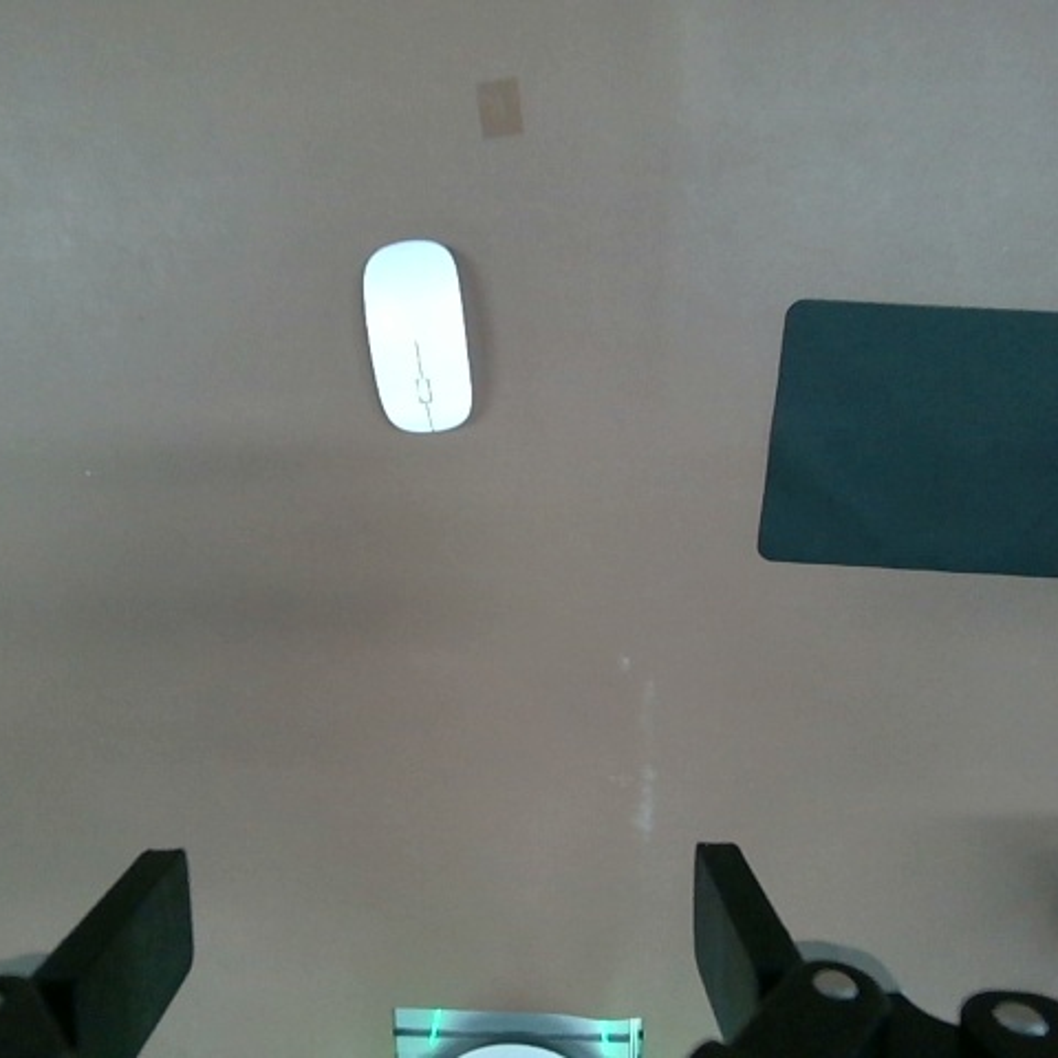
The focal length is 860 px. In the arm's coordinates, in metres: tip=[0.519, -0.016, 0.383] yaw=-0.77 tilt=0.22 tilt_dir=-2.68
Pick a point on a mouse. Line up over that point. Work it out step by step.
Mouse: at (413, 298)
Spot straight below the gripper: (528, 456)
Offset right in the image ≈ -0.067 m
Offset up in the image ≈ 0.098 m
Image right, in the arm's axes = (cos(yaw), sin(yaw)) = (cos(-0.77), sin(-0.77)) = (0.718, -0.696)
Image up, in the arm's axes = (-sin(yaw), cos(yaw)) = (0.696, 0.718)
Move = offset right × image right + offset up × image up = -0.067 × (0.718, -0.696) + 0.098 × (0.696, 0.718) = (0.020, 0.117) m
New position = tip + move = (0.519, -0.016) + (0.020, 0.117) = (0.539, 0.101) m
Length of the move = √(0.020² + 0.117²) = 0.119 m
Lined up before the move (within 0.02 m)? 0.119 ≥ 0.02, so no
